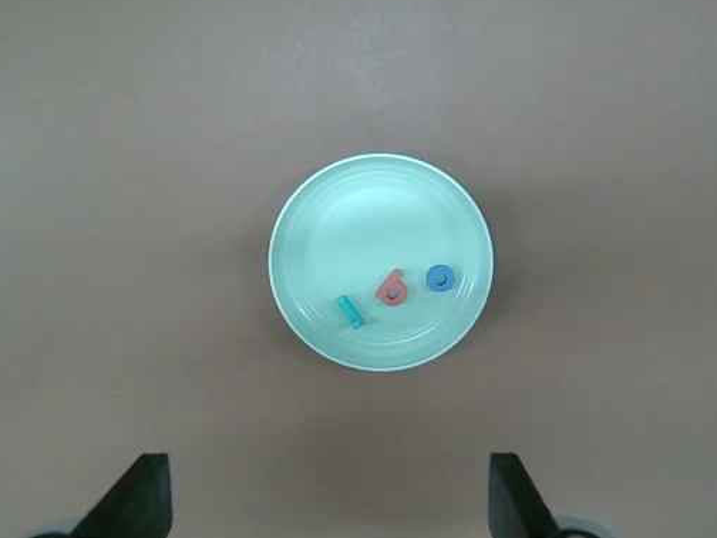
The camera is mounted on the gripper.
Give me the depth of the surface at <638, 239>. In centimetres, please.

49.6 cm

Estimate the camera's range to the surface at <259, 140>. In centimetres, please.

49.0 cm

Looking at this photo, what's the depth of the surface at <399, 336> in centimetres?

52.2 cm

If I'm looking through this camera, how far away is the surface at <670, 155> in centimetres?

47.7 cm

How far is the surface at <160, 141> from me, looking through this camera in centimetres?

49.3 cm

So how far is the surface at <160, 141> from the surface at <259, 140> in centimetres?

9.0 cm

